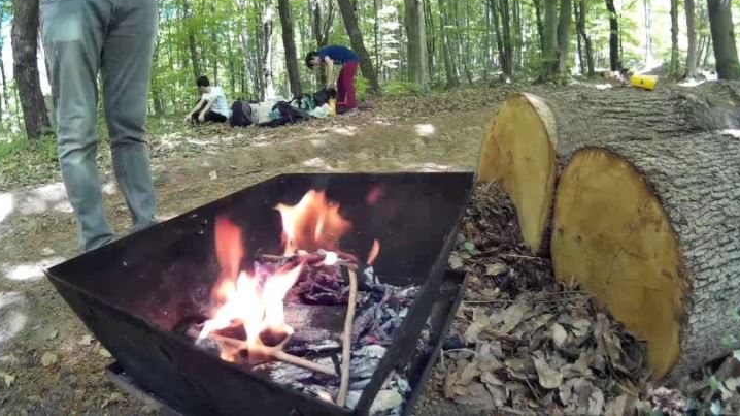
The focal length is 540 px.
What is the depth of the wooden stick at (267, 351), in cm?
160.2
